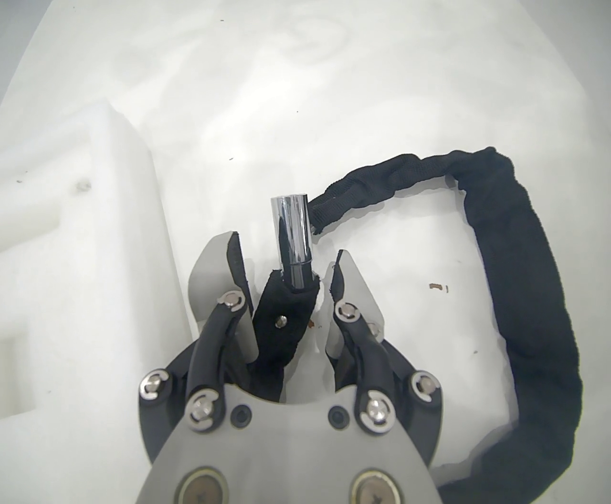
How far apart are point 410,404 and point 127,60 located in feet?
1.14

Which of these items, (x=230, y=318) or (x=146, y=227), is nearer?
(x=230, y=318)

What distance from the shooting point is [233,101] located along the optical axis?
0.627 ft

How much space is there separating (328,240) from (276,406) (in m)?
0.11

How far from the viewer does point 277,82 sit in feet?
0.64

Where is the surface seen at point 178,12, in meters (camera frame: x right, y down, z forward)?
(-0.126, -0.270, 0.229)

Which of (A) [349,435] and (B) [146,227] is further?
(B) [146,227]

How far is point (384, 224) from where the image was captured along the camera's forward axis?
154mm

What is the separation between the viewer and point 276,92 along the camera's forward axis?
191mm

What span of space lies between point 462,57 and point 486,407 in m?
0.28

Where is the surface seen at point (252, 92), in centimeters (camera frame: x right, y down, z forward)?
(-3.4, -14.1, 19.3)

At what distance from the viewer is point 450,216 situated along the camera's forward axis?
6.01 inches

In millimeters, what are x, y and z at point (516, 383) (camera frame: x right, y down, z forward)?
(129, 73, 121)

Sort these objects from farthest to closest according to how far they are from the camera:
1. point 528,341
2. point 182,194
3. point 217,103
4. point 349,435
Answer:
point 217,103 → point 182,194 → point 528,341 → point 349,435

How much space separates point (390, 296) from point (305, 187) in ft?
0.31

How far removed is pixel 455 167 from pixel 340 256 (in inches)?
3.89

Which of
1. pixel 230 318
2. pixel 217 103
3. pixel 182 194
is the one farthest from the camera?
pixel 217 103

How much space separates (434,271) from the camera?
14.4cm

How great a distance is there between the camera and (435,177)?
16.0 cm

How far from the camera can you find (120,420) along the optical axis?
0.10 m

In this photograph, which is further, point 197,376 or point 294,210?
point 294,210

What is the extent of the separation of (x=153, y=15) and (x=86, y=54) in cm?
8.6

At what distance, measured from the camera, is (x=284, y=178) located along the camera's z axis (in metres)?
0.17
